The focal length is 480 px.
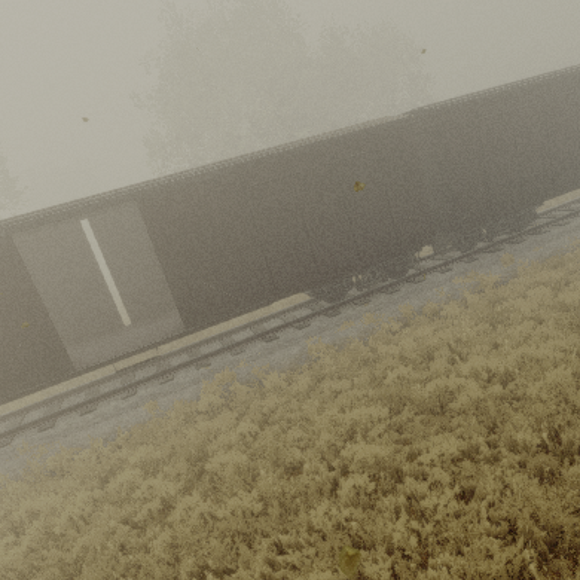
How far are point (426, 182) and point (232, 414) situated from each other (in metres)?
10.2

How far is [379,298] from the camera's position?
14631 mm

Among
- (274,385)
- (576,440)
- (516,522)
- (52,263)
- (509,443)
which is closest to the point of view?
(516,522)

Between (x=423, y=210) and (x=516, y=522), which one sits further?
(x=423, y=210)

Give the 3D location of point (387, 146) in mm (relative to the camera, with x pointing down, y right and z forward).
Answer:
(-3972, 2773, 13718)

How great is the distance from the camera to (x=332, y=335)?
13.1 meters

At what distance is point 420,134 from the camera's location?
15.3 metres

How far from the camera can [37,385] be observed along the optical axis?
37.3 feet

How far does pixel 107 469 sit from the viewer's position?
9.68 meters

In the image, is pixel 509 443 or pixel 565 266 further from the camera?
pixel 565 266

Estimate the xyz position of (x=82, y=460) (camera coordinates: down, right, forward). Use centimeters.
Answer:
(355, -426, 976)

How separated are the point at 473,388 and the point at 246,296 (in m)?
6.62

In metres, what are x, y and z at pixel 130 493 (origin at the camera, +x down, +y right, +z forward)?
(3.71, -2.89, 8.48)

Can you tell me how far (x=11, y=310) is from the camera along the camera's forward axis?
11107 millimetres

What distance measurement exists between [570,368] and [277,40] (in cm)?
3042

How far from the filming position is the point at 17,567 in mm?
7343

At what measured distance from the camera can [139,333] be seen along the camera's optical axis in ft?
44.7

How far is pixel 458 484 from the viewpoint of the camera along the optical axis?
6336 millimetres

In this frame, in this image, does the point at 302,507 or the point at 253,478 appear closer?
the point at 302,507

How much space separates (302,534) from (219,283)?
7.53 meters

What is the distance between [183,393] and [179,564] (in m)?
5.57

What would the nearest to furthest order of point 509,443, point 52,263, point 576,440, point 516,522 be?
point 516,522, point 576,440, point 509,443, point 52,263
